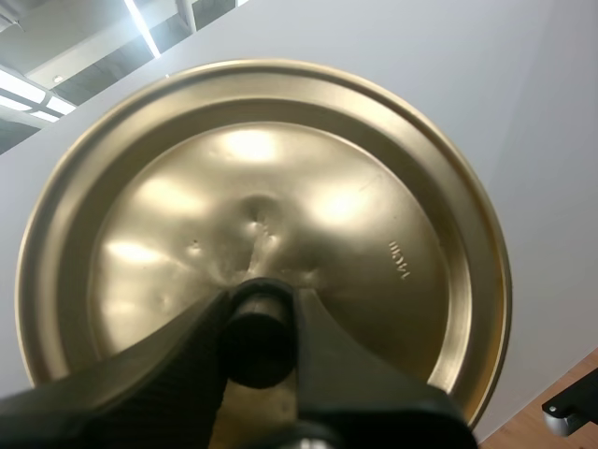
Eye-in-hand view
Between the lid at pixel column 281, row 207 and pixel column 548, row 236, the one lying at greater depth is pixel column 548, row 236.
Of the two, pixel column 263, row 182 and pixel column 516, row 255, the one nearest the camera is pixel column 263, row 182.
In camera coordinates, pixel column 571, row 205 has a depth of 60 cm.
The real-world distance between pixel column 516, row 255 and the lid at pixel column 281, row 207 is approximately 56 cm.
